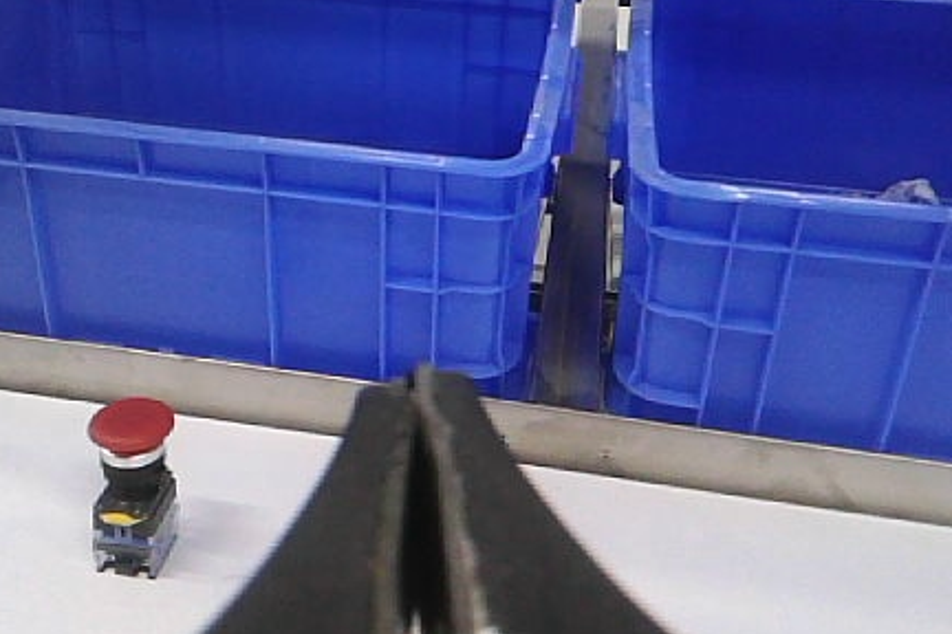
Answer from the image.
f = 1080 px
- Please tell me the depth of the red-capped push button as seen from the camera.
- 49.6 centimetres
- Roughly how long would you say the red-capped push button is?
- 8.2 centimetres
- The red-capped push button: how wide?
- 3.3 centimetres
